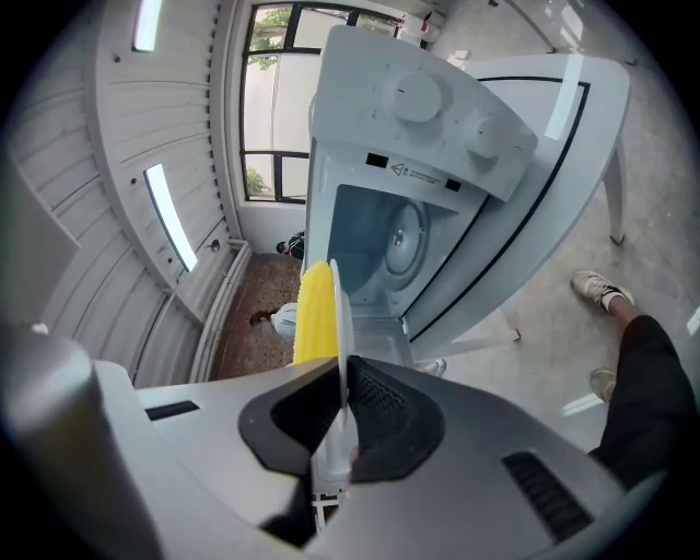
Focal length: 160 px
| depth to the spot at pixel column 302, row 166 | 264.1 cm |
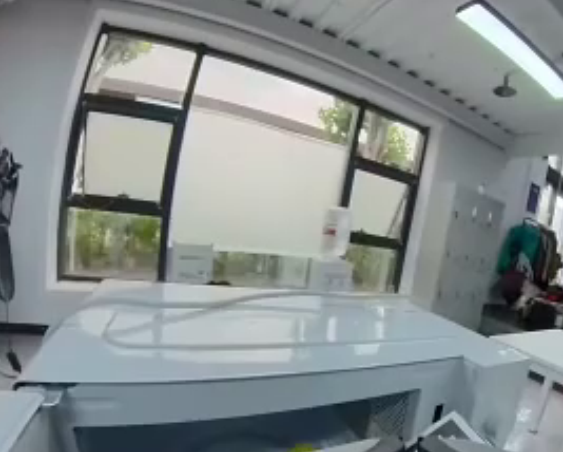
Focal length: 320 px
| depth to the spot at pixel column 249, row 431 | 43.6 cm |
